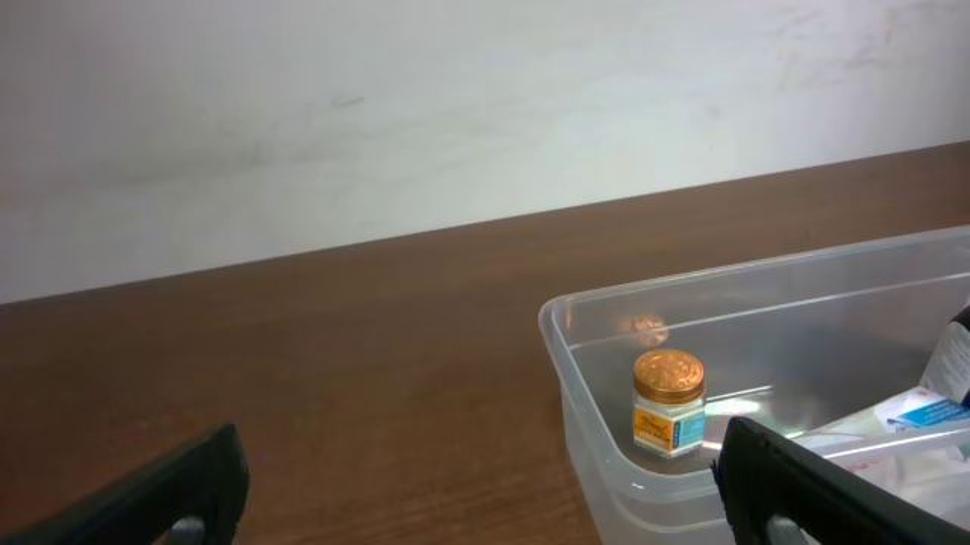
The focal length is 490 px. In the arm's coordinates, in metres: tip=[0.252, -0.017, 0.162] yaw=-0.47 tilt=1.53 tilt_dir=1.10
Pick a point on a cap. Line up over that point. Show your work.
Cap: pixel (669, 370)
Spot straight below the gripper: below the picture
Gap right in the picture ~ 0.094 m
Gap up in the picture ~ 0.154 m
Picture right, in the arm's axes = (cos(yaw), sin(yaw)) = (cos(-0.47), sin(-0.47)) = (0.892, -0.453)
Picture up, in the arm's axes = (-sin(yaw), cos(yaw)) = (0.453, 0.892)
Move = gap right * picture right + gap up * picture up = 0.094 * (0.892, -0.453) + 0.154 * (0.453, 0.892) = (0.154, 0.095) m
New position = tip + move = (0.252, -0.017) + (0.154, 0.095) = (0.406, 0.078) m
Distance to move = sqrt(0.154**2 + 0.095**2) = 0.181 m
Lined up already (within 0.02 m)? 0.181 >= 0.02, so no
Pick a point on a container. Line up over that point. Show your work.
Container: pixel (810, 327)
Spot straight below the gripper: below the picture
Gap right in the picture ~ 0.198 m
Gap up in the picture ~ 0.194 m
Picture right, in the arm's axes = (cos(yaw), sin(yaw)) = (cos(-0.47), sin(-0.47)) = (0.892, -0.453)
Picture up, in the arm's axes = (-sin(yaw), cos(yaw)) = (0.453, 0.892)
Move = gap right * picture right + gap up * picture up = 0.198 * (0.892, -0.453) + 0.194 * (0.453, 0.892) = (0.264, 0.083) m
New position = tip + move = (0.252, -0.017) + (0.264, 0.083) = (0.516, 0.066) m
Distance to move = sqrt(0.264**2 + 0.083**2) = 0.277 m
Lined up already (within 0.02 m)? 0.277 >= 0.02, so no
